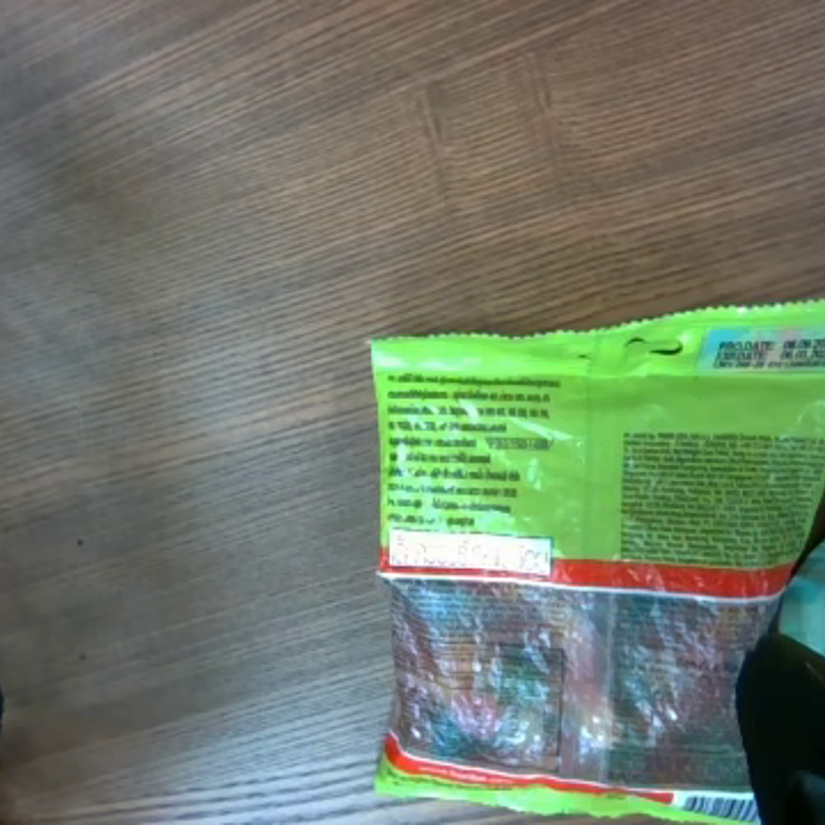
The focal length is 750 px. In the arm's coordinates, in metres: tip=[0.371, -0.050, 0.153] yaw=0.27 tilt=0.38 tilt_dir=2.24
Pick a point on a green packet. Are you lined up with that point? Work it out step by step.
Green packet: pixel (608, 454)
Spot straight below the gripper: (437, 481)
Offset right in the image ≈ 0.050 m
Offset up in the image ≈ 0.010 m
Image right, in the arm's axes = (cos(yaw), sin(yaw)) = (cos(0.27), sin(0.27)) = (0.964, 0.267)
Image up, in the arm's axes = (-sin(yaw), cos(yaw)) = (-0.267, 0.964)
Move = offset right × image right + offset up × image up = 0.050 × (0.964, 0.267) + 0.010 × (-0.267, 0.964) = (0.046, 0.023) m
New position = tip + move = (0.371, -0.050) + (0.046, 0.023) = (0.417, -0.027) m
Length of the move = √(0.046² + 0.023²) = 0.051 m
Lined up (within 0.02 m)? 0.051 ≥ 0.02, so no
